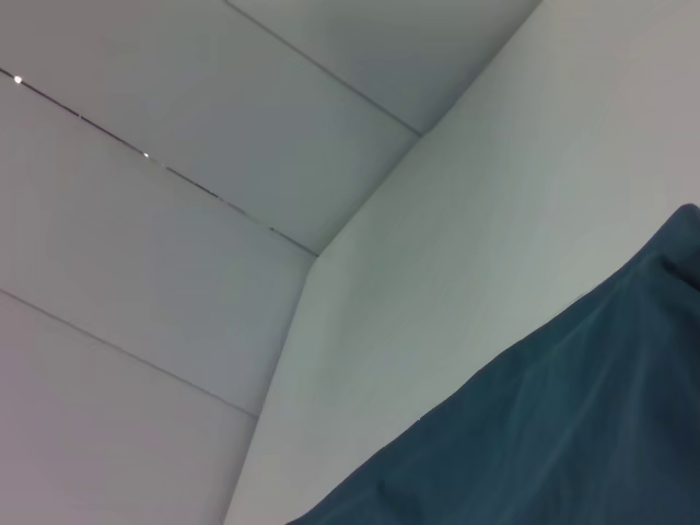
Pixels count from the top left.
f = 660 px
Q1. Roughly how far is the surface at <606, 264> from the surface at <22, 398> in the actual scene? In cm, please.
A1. 81 cm

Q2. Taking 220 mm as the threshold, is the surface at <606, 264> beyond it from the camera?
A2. Yes

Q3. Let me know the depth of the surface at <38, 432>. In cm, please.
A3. 91 cm

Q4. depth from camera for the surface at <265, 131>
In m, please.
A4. 1.15 m

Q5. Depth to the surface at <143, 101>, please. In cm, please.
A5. 115 cm

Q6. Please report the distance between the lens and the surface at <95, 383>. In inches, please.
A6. 39 in

